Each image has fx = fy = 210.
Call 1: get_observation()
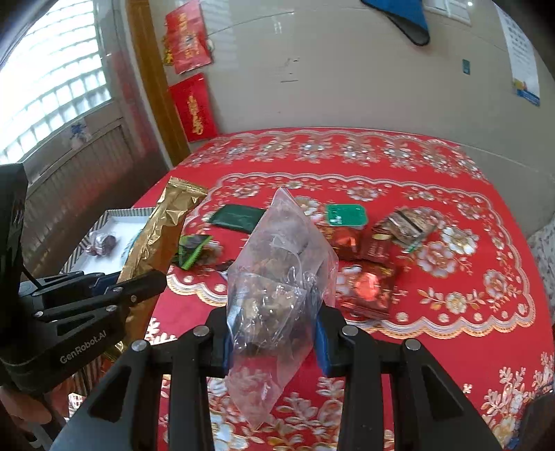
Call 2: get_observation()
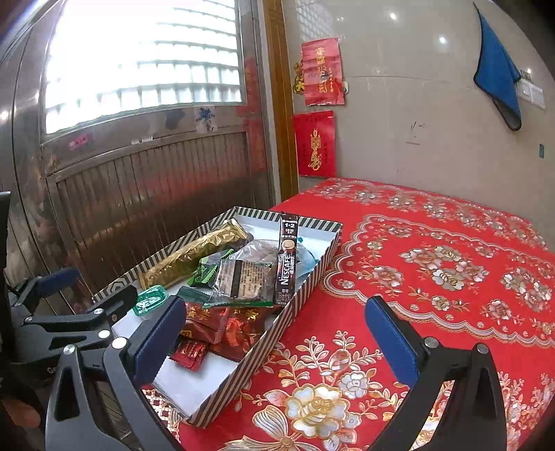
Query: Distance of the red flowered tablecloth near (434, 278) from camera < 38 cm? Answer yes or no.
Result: Yes.
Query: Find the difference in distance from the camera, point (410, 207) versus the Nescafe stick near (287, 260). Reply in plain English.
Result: In this image, point (410, 207) is behind the Nescafe stick near (287, 260) by roughly 20.7 cm.
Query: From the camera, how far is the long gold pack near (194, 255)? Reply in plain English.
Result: From the viewpoint of this photo, the long gold pack near (194, 255) is 29.0 cm away.
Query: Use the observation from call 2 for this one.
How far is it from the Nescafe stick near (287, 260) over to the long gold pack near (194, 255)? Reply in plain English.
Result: The Euclidean distance from the Nescafe stick near (287, 260) to the long gold pack near (194, 255) measures 13.3 cm.
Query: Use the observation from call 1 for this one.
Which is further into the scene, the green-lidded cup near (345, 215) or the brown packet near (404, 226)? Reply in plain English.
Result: For the green-lidded cup near (345, 215) versus the brown packet near (404, 226), the deeper object is the green-lidded cup.
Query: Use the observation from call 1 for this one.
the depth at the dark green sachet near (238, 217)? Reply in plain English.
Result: The estimated depth of the dark green sachet near (238, 217) from the camera is 31.2 cm.
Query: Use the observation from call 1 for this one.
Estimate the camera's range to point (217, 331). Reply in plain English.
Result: Seen from the camera, point (217, 331) lies at a depth of 7.9 cm.
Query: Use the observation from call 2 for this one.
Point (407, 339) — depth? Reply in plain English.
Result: The range from the camera to point (407, 339) is 6.5 cm.
